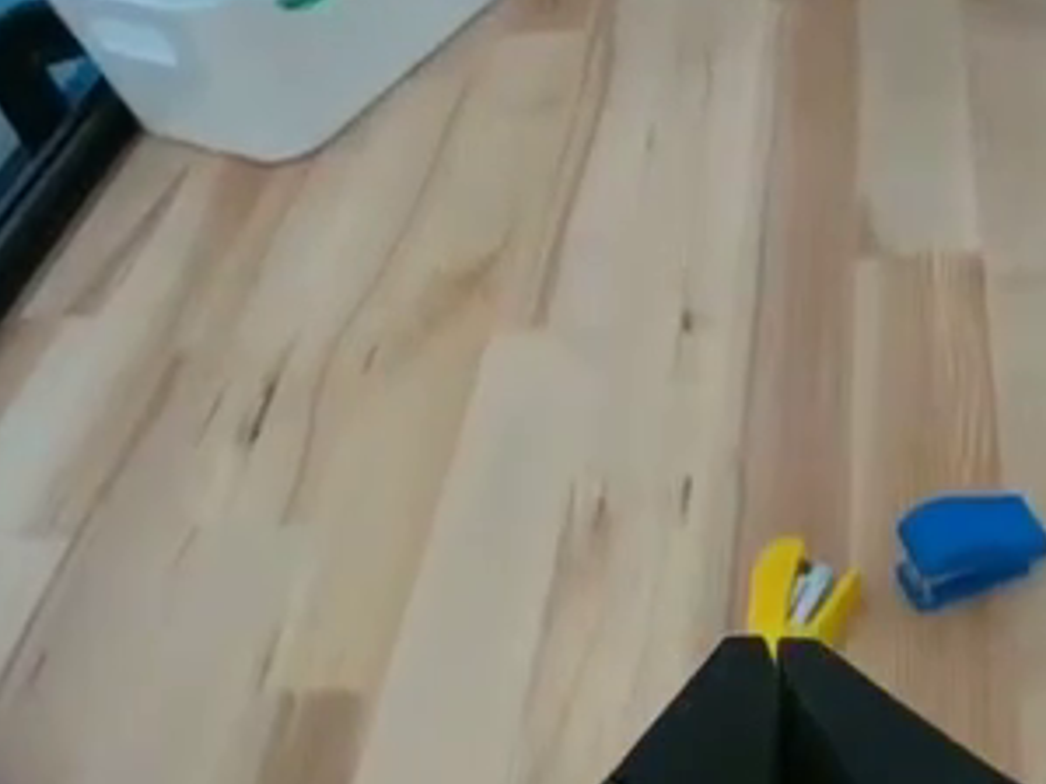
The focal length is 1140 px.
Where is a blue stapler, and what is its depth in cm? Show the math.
Pixel: (970, 533)
Edges: (897, 570), (1033, 514)
Span in the image = sqrt((1033 - 897)^2 + (570 - 514)^2) = 147 px
True span: about 3.9 cm
Distance from the camera = focal length * true span / span in the image = 1140 * 3.9 / 147 = 30.2 cm
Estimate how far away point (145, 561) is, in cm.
37.4
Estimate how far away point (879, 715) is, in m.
0.086
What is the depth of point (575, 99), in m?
0.511
